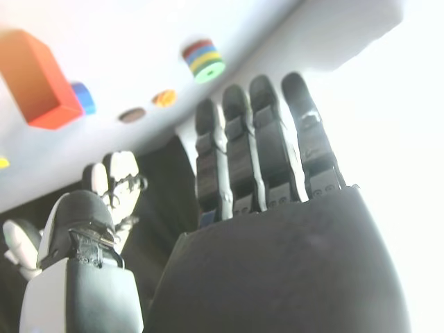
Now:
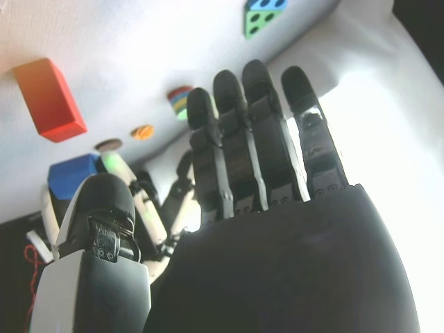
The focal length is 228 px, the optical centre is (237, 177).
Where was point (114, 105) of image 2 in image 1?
[123, 72]
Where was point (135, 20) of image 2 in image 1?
out of view
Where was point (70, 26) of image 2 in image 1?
out of view
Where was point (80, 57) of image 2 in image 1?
[62, 22]
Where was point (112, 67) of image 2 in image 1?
[105, 29]
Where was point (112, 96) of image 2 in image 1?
[118, 63]
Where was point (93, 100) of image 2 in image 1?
[97, 71]
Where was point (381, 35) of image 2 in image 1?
out of view
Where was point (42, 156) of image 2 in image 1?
[67, 132]
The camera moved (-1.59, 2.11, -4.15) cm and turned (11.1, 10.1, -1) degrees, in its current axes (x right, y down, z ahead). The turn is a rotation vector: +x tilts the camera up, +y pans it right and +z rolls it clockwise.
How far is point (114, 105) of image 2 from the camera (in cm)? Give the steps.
Same point in image 1: (123, 72)
Lens distortion: small
Corrected for the turn = (123, 72) rotated by (-11.1, -10.1, 1) degrees = (80, 111)
Parallax in x = 80 - 114 = -34 px
Pixels from centre = 80 - 237 = -157 px
Depth = (focal length × move right - pixels from centre × move ahead) / parallax = (228 × (-1.59) - (-157) × (-4.15)) / (-34) = (-362.52 - 651.55) / (-34) = -1014.07 / (-34) = 29.8 cm
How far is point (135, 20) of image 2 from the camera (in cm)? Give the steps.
Same point in image 1: out of view, so can't triangulate
Estimated depth ≈ 18.9 cm
